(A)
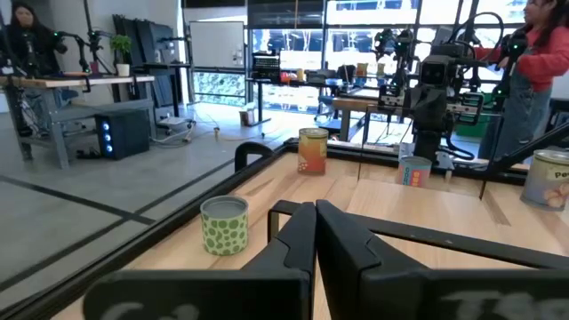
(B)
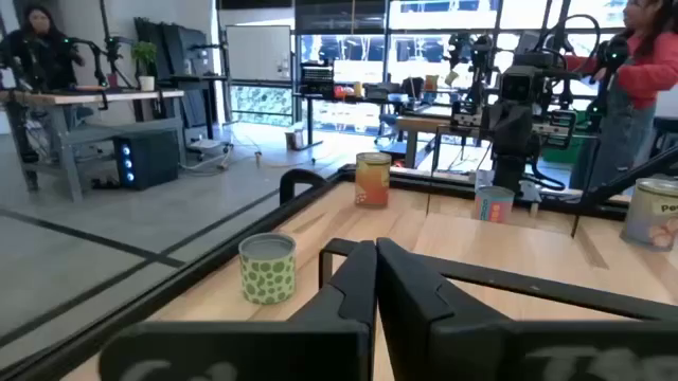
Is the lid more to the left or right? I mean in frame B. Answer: right
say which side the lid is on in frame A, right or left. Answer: right
